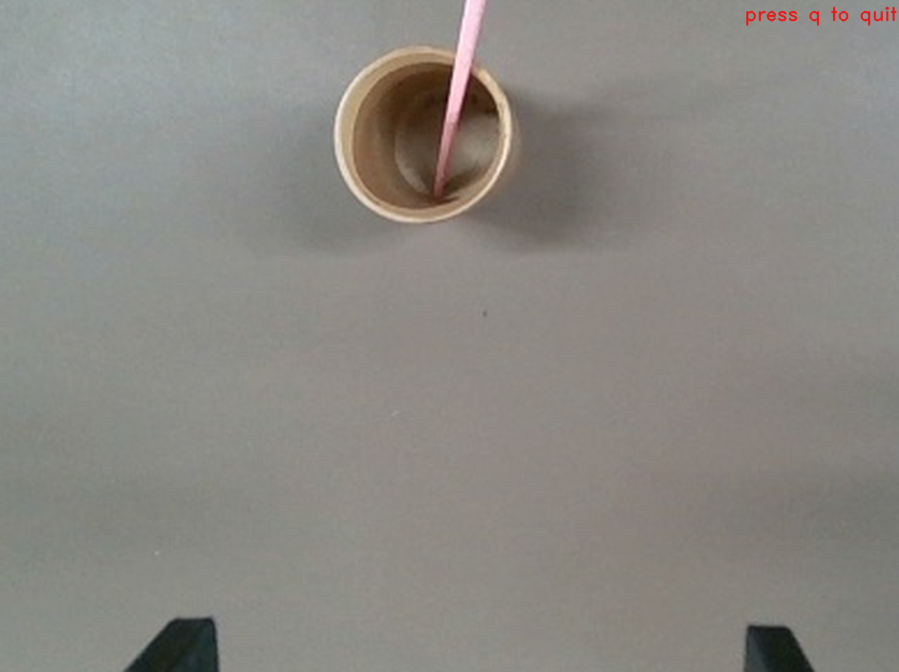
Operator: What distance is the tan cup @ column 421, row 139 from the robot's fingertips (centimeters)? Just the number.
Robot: 39.5
